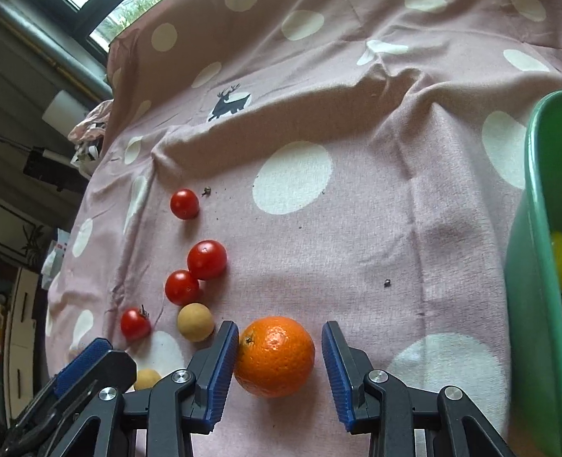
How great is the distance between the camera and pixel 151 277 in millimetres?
222

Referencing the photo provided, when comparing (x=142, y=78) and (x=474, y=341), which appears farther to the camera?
(x=142, y=78)

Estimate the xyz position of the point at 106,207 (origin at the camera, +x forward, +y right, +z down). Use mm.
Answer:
(341, -273, -42)

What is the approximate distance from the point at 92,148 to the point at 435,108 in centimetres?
74.3

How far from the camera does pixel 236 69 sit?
34.8 centimetres

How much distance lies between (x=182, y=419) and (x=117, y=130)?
66.8 centimetres

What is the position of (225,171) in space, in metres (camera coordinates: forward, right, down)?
(0.242, -0.053, -0.056)

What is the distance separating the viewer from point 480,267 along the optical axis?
0.087 meters

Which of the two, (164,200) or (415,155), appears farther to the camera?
(164,200)

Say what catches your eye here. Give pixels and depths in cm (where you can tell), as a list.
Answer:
- green bowl [537,225]
- pink dotted cloth [369,246]: 14.3 cm

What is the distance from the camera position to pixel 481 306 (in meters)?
0.080

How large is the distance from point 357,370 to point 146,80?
64.7cm

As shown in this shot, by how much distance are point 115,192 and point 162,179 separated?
0.480 ft

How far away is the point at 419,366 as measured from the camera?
3.55 inches

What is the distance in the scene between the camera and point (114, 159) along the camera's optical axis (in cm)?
42.3

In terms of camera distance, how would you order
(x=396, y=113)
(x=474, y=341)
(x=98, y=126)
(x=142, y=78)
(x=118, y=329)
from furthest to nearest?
1. (x=98, y=126)
2. (x=142, y=78)
3. (x=118, y=329)
4. (x=396, y=113)
5. (x=474, y=341)

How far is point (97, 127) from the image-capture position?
21.48 inches

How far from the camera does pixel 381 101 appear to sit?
17.5cm
